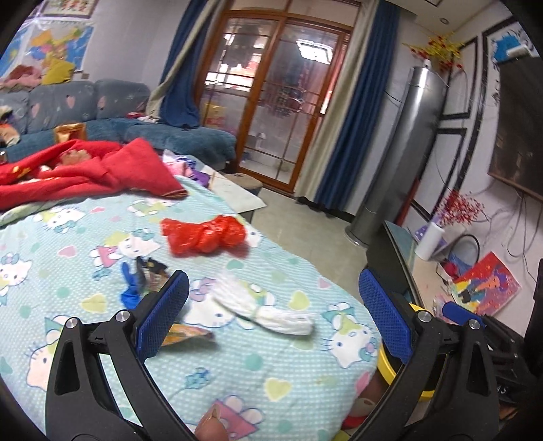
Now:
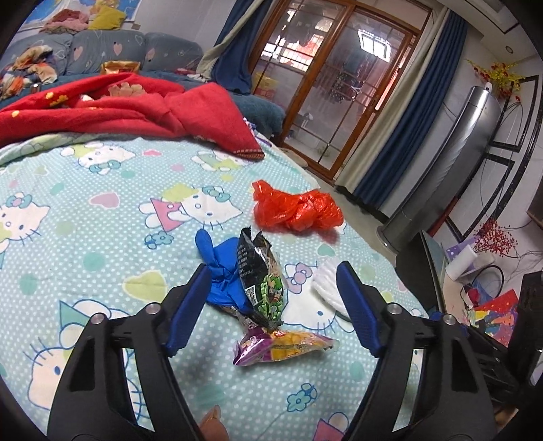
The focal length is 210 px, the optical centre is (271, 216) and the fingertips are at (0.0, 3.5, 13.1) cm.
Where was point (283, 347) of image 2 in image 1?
[168, 334]
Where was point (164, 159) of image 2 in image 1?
[106, 214]
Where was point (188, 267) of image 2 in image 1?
[119, 289]
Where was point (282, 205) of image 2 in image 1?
[185, 235]
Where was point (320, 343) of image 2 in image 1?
[195, 332]
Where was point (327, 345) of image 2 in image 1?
[202, 333]
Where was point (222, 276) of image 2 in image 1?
[136, 292]
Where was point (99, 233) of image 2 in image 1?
[65, 274]
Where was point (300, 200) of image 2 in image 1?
[203, 227]
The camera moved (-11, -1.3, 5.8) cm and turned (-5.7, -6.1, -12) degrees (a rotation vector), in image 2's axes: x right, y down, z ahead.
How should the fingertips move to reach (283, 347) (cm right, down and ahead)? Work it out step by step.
Match in image 1: (168, 334)
Lens distortion: too large to triangulate
Estimated depth ≈ 11.9 cm
Right of the camera ≈ 0.8 cm
Down from the camera ≈ 8.7 cm
From the fingertips = (right, down, depth) − fingertips = (0.8, 8.7, 11.9) − (0.0, 3.5, 13.1) = (0.8, 5.2, -1.2) cm
Is that point where the fingertips would close? no
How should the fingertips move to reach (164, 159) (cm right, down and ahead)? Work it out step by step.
Match in image 1: (106, 214)
Lens distortion: too large to triangulate
Estimated depth ≈ 28.1 cm
Right of the camera ≈ -16.3 cm
Down from the camera ≈ -8.6 cm
From the fingertips = (right, down, depth) − fingertips = (-16.3, -8.6, 28.1) − (0.0, 3.5, 13.1) = (-16.3, -12.1, 15.0) cm
Is that point where the fingertips would close? no
